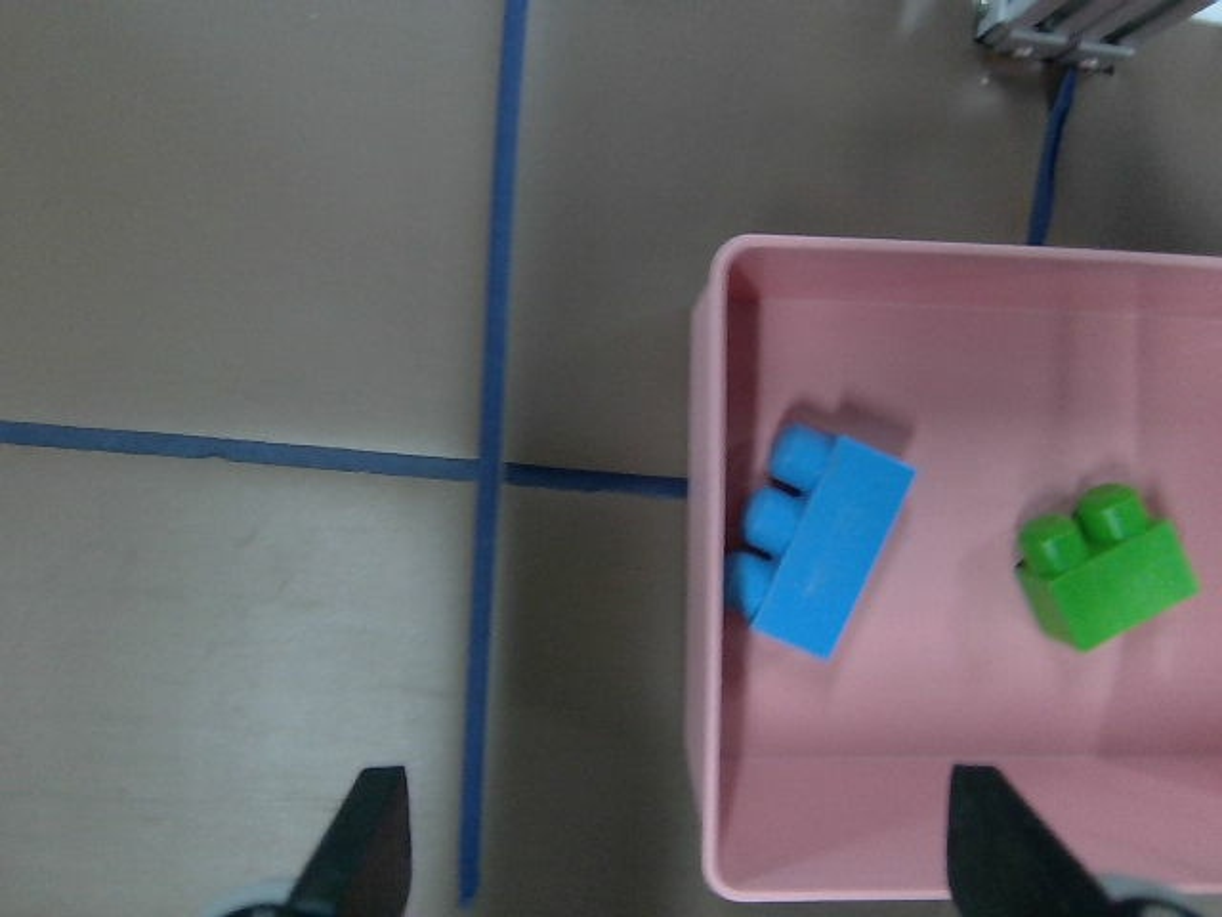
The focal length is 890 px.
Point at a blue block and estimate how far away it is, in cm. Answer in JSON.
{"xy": [816, 530], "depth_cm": 38.6}
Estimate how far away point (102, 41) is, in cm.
37.9
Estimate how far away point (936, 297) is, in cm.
39.4
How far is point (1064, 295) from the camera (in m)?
0.38
